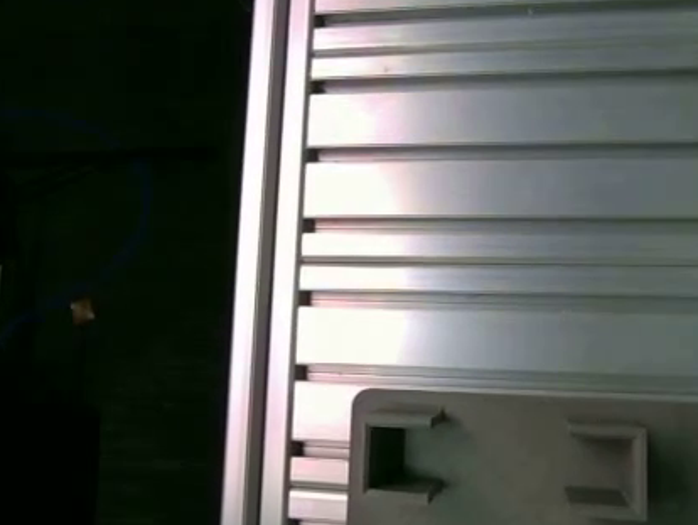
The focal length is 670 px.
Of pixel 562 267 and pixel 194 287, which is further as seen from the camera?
pixel 194 287

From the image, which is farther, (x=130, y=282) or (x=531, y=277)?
(x=130, y=282)

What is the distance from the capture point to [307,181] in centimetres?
35.8

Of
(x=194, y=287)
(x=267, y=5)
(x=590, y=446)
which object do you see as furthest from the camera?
(x=194, y=287)

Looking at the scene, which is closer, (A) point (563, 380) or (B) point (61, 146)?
(A) point (563, 380)

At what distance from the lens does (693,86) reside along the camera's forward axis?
324 mm

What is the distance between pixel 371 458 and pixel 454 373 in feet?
0.194

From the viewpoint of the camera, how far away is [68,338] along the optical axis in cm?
143.3

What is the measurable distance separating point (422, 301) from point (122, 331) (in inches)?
46.85

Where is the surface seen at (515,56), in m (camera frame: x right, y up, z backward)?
(0.086, 0.107, -0.339)

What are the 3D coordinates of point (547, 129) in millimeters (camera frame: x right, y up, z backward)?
(102, 68, -333)

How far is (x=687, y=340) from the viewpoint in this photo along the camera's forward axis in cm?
32.2

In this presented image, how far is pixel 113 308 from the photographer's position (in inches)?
56.01

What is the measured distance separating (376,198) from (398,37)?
8.6 cm

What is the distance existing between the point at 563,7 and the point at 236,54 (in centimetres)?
119.9

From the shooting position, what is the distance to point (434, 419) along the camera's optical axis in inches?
12.82

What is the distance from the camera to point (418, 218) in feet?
1.124

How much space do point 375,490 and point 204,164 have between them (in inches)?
46.29

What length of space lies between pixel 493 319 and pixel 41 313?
1317 millimetres

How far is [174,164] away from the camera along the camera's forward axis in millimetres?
1421

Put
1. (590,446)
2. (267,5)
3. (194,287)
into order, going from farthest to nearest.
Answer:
(194,287) > (267,5) > (590,446)

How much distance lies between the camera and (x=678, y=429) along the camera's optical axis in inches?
12.54

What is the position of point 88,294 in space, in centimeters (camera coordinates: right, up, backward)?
(-52.9, -6.6, -143.6)
